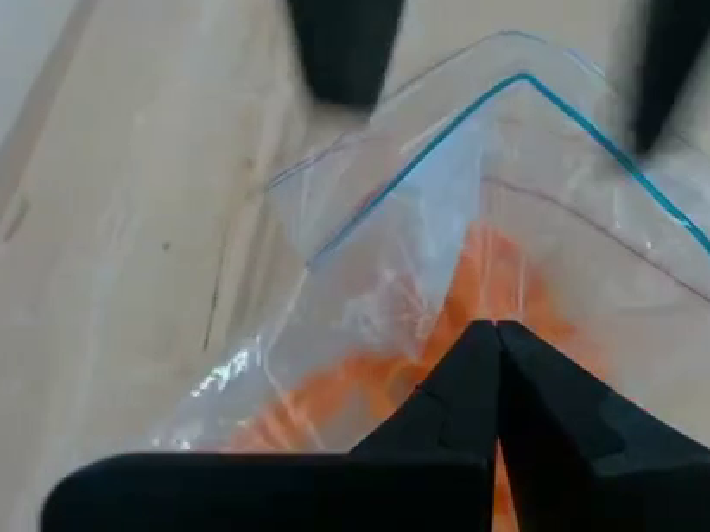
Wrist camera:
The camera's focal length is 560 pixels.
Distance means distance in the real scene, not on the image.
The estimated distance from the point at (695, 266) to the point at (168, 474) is 7 inches.
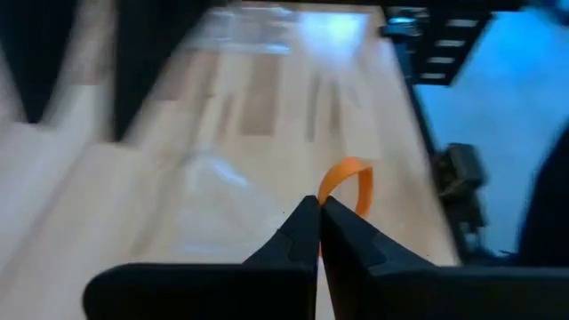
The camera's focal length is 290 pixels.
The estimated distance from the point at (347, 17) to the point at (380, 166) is 14 inches.
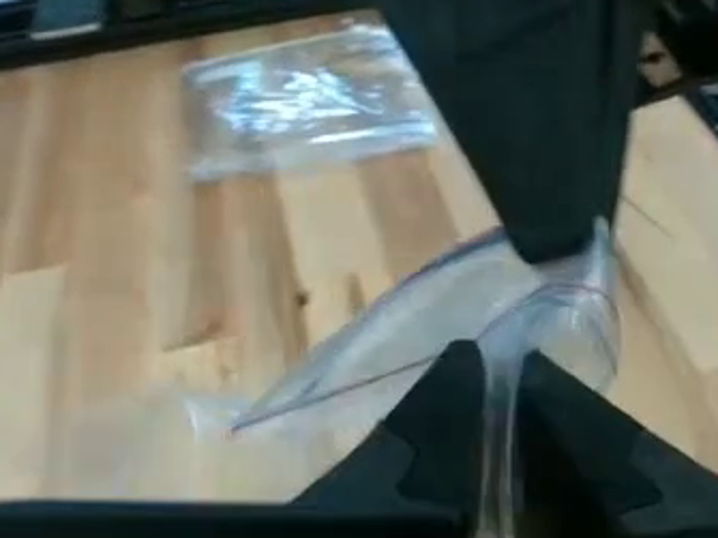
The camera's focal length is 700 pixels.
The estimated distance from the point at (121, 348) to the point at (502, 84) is 12 inches.
